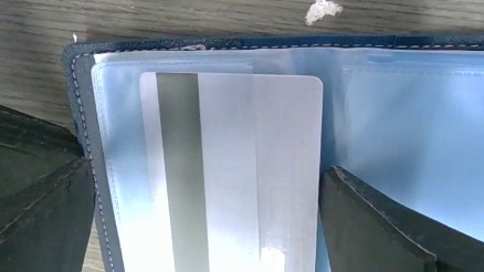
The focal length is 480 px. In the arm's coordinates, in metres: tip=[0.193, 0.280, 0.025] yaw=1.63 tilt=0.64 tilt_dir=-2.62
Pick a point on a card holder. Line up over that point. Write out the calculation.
Card holder: pixel (475, 118)
Where the gripper would land: (207, 175)
Offset right in the image ≈ 0.074 m
Offset up in the image ≈ 0.024 m
Image right, in the arm's axes = (cos(yaw), sin(yaw)) = (cos(1.63), sin(1.63)) = (-0.059, 0.998)
Image up, in the arm's axes = (-sin(yaw), cos(yaw)) = (-0.998, -0.059)
Move = offset right · image right + offset up · image up = 0.074 · (-0.059, 0.998) + 0.024 · (-0.998, -0.059) = (-0.028, 0.072) m
New position = tip + move = (0.193, 0.280) + (-0.028, 0.072) = (0.165, 0.352) m
Distance to move = √((-0.028)² + 0.072²) = 0.077 m
Lined up before moving (within 0.02 m)? 0.077 ≥ 0.02, so no
